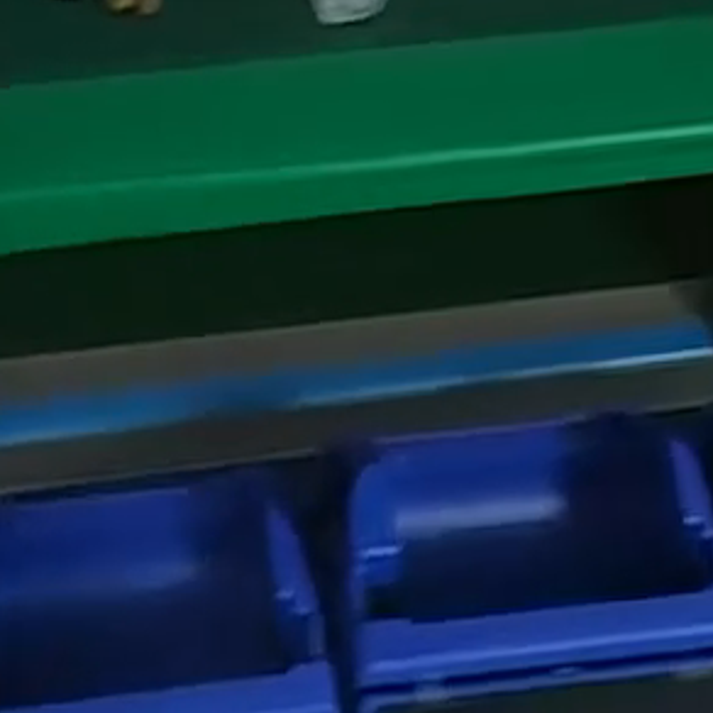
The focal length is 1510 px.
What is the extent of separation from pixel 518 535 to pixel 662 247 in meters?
0.118

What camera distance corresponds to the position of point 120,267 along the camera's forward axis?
50.4cm

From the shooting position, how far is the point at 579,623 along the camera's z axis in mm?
302

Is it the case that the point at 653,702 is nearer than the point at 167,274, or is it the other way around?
the point at 653,702

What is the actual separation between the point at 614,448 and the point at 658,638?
59mm

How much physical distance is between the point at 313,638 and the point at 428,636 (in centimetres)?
2.2

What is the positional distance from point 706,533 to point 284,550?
0.280ft

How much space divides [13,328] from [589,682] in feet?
0.889

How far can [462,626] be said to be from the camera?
298 millimetres

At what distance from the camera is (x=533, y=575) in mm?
352

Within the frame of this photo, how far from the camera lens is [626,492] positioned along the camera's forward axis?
35.0cm

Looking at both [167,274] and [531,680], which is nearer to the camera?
[531,680]

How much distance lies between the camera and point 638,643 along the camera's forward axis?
11.83 inches

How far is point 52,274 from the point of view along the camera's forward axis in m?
0.503

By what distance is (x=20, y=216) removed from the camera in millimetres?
325

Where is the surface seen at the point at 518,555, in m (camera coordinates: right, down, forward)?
(0.037, 0.046, 0.352)

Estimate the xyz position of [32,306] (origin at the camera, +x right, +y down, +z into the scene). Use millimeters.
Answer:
(-108, -17, 504)

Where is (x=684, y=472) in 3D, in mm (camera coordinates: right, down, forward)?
(67, 24, 313)

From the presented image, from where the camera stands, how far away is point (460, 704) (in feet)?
0.966
